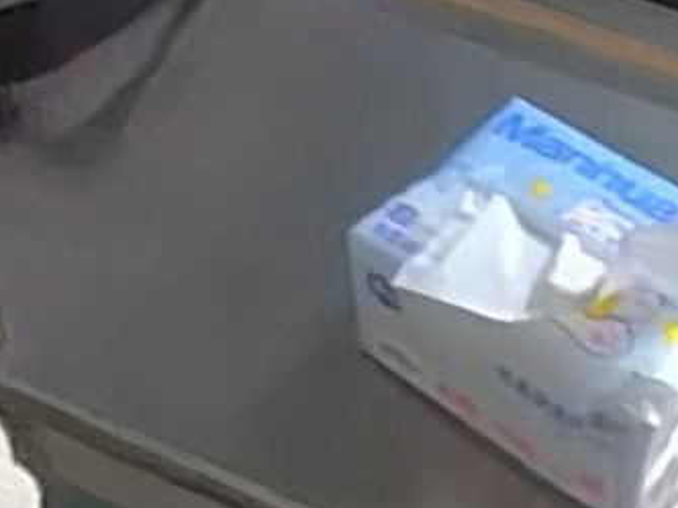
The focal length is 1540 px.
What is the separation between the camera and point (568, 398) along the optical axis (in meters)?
0.455

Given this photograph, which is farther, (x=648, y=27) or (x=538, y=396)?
(x=648, y=27)

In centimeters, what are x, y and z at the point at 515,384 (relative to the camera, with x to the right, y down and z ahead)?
(5.4, 4.0, 46.7)

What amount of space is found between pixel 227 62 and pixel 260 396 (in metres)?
0.150

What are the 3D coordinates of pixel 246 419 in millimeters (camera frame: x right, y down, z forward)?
(-33, 58, 549)

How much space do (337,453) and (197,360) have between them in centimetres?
6.4

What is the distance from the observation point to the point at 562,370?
45.2cm

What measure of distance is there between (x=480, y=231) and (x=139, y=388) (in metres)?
0.149

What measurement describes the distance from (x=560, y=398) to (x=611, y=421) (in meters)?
0.017

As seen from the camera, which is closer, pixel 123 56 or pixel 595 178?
pixel 595 178

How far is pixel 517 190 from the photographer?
19.31 inches

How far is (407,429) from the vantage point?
1.753ft

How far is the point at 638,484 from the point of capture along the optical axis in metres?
0.462

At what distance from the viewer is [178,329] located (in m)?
0.565

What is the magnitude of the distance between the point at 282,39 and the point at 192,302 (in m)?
0.132

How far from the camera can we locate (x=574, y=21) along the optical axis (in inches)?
28.19

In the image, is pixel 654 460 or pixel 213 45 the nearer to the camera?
pixel 654 460

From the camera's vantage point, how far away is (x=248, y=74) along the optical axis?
2.035 ft

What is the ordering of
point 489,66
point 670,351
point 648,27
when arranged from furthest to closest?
point 648,27 > point 489,66 > point 670,351

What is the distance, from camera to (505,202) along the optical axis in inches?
19.21

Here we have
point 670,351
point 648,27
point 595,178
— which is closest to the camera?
point 670,351

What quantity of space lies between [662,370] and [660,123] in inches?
7.16

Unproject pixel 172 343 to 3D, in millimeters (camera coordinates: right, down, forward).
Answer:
(-60, 32, 564)
